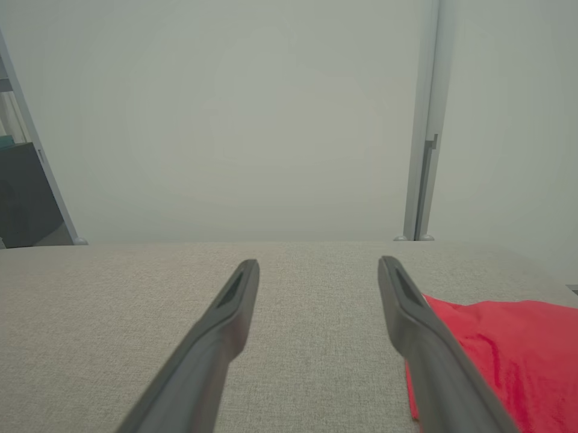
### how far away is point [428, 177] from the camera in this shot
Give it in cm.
72.6cm.

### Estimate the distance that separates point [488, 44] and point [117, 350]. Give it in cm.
Around 83.5cm.

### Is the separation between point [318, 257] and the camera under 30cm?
Nope

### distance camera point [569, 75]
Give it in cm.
Somewhere near 59.7cm.

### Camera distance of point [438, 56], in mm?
Maybe 639mm.

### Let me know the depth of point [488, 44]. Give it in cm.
Its depth is about 61.1cm.

